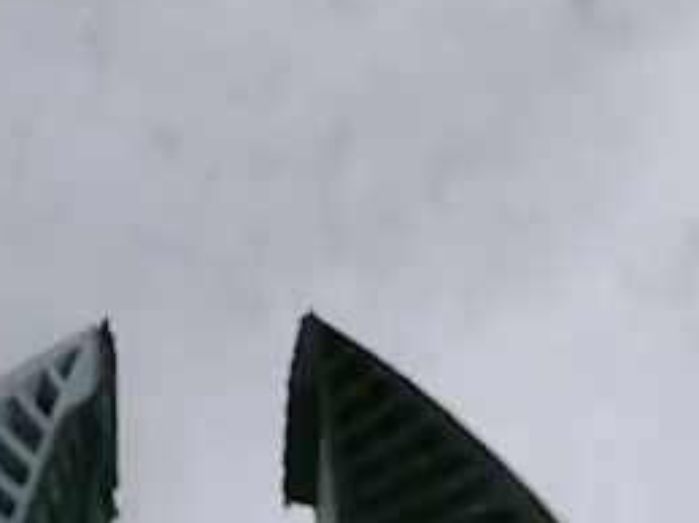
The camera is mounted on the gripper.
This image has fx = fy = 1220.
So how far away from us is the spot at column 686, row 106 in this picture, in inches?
7.7 inches.
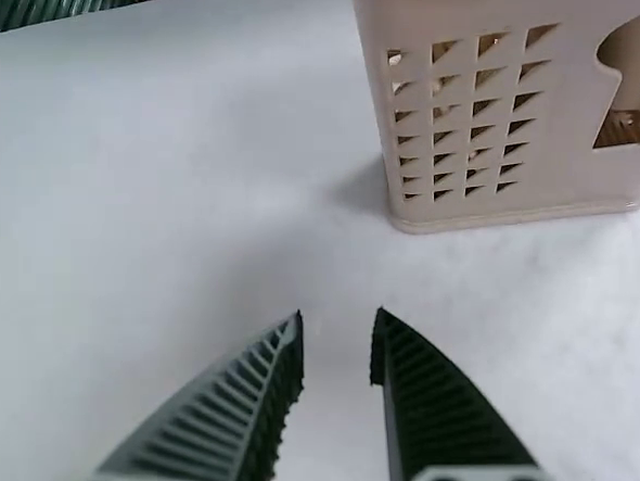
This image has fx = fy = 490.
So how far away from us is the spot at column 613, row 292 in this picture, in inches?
9.2 inches.
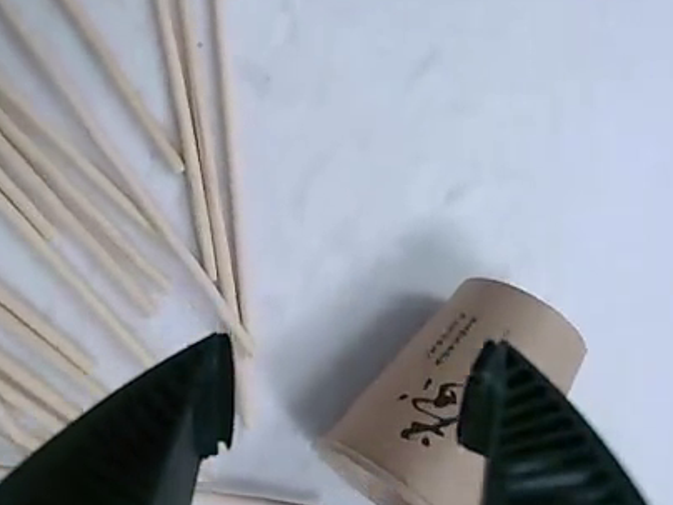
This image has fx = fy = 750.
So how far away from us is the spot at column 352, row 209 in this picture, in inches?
11.9 inches.
